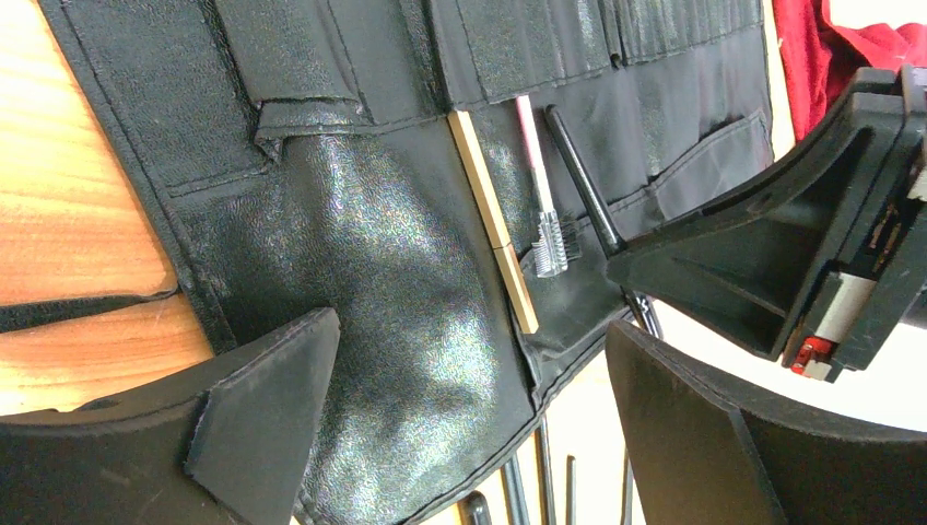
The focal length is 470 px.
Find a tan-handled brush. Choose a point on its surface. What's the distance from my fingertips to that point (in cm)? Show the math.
Where the fingertips would meet: at (469, 326), depth ≈ 14.9 cm
Tan-handled brush: at (458, 119), depth ≈ 17.7 cm
Forward = object depth - fingertip depth = 17.7 - 14.9 = 2.8 cm
Right of the fingertips ≈ -0.4 cm
Down from the fingertips ≈ -7.4 cm
Straight-line distance = √(forward² + right² + down²) = √(2.8² + (-0.4)² + (-7.4)²) = 7.9 cm
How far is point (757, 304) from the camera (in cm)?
19.6
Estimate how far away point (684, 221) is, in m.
0.207
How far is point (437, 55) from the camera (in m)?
0.171
